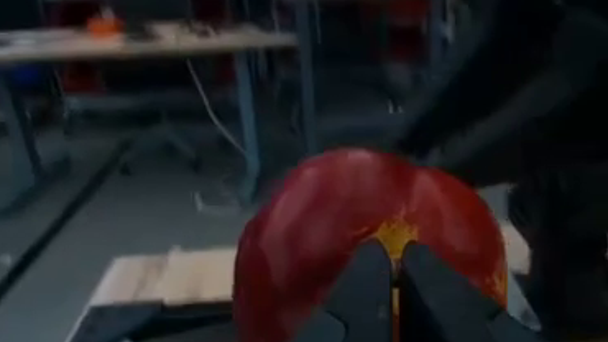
- foreground pick, the spot at (20, 41) vs the spot at (211, 303): The spot at (211, 303)
- the spot at (207, 198) camera distance: 8.6 feet
- Euclidean the spot at (589, 175)–the spot at (207, 198): 7.9 feet
- greater camera distance (the spot at (589, 175), the spot at (201, 155)): The spot at (201, 155)
- depth of the spot at (71, 7): 10.4 feet
- the spot at (252, 137) z-depth: 9.1 feet
